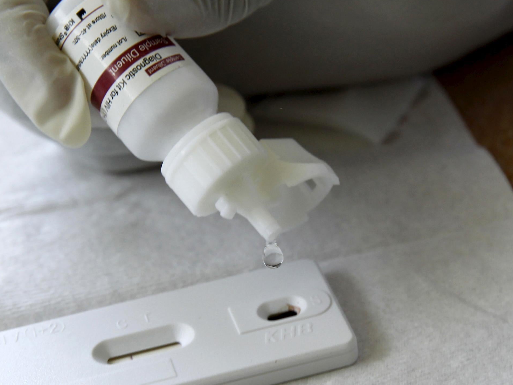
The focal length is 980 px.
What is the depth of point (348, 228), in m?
0.225
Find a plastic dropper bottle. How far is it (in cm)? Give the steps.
Pixel: (184, 121)
Endpoints: (52, 12), (303, 220)
Apparent span = sqrt((303 - 52)^2 + (220 - 12)^2) = 326 px
Actual span: about 5.9 cm
Distance from the camera = focal length * actual span / apparent span = 980 * 5.9 / 326 = 17.7 cm
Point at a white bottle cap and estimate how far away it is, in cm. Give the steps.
Pixel: (246, 175)
Endpoints: (167, 155), (325, 195)
Apparent span = sqrt((325 - 167)^2 + (195 - 155)^2) = 163 px
Actual span: about 2.9 cm
Distance from the camera = focal length * actual span / apparent span = 980 * 2.9 / 163 = 17.4 cm
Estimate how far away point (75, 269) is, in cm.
21.9
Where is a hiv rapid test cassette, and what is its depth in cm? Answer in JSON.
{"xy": [164, 352], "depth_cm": 19.0}
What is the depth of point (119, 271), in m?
0.218
